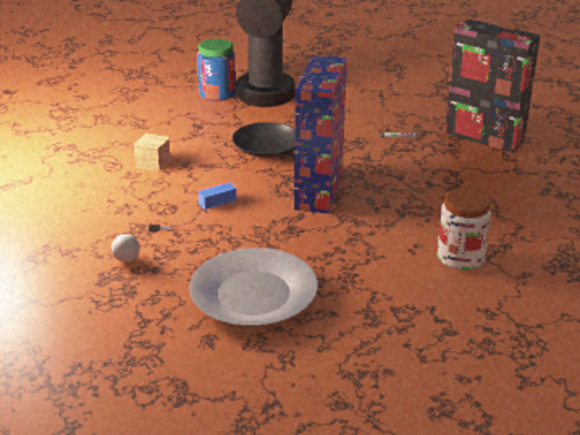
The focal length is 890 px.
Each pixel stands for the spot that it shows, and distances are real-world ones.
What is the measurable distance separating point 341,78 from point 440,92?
0.51m

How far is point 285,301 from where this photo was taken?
4.221 ft

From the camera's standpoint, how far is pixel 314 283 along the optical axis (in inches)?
51.11

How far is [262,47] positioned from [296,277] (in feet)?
2.11

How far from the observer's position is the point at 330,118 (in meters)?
1.40

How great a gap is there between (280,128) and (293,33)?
57.1 cm

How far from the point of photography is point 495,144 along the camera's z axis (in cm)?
169.0

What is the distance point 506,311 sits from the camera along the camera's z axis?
4.175 feet

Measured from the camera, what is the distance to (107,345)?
3.986ft

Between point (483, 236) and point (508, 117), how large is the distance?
0.40 meters

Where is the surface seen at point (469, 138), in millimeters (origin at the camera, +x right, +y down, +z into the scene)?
(352, -155, 1717)

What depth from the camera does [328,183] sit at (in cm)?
146.0

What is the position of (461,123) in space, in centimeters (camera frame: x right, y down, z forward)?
(33.5, -18.3, 171.3)

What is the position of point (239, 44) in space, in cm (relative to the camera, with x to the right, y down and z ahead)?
(-12.2, -42.0, 214.2)

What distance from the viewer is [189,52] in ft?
6.87

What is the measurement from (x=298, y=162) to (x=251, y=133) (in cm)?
28.7

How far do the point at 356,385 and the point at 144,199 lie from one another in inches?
22.25

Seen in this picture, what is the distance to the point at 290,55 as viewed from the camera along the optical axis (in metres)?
2.08
